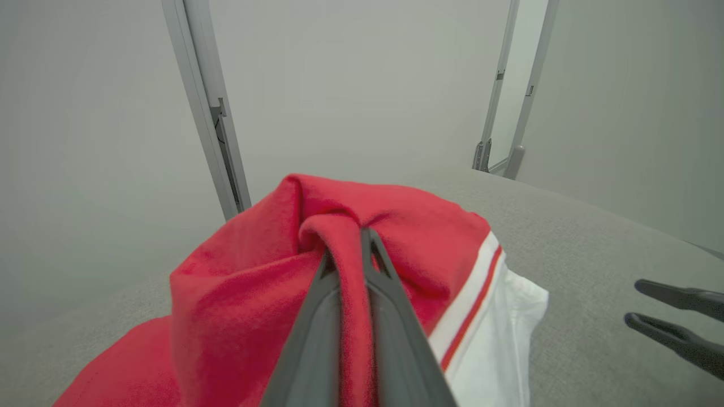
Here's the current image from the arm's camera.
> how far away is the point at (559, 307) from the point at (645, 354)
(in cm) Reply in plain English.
Best guess: 7.9 cm.
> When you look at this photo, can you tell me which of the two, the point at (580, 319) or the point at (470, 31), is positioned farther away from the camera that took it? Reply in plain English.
I'd go with the point at (470, 31).
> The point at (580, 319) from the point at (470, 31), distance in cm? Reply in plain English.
Looks like 91.2 cm.
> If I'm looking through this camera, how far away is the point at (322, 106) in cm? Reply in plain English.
64.9 cm, roughly.
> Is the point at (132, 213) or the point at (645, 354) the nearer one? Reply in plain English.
The point at (645, 354), I think.
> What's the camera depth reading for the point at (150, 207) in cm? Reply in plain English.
It's 50.0 cm away.
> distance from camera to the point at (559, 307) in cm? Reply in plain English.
I'd estimate 28.4 cm.
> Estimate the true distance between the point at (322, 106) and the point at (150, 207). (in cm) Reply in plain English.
I'd say 41.0 cm.
